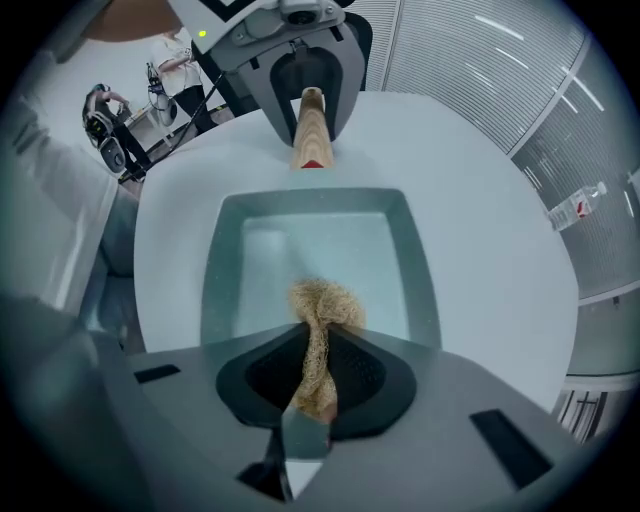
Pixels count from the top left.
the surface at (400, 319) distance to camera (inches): 4.3
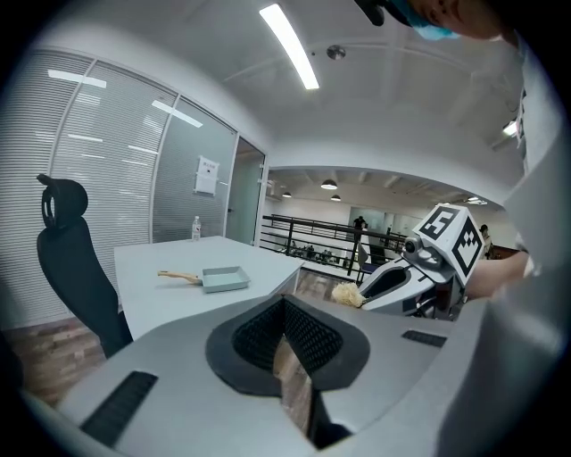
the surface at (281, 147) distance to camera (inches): 102.8
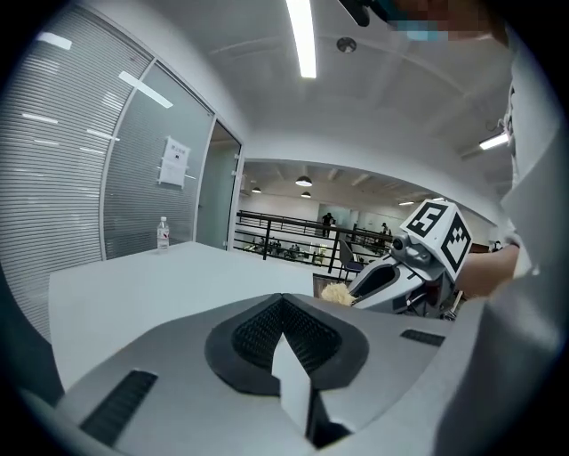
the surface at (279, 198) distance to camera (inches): 163.7
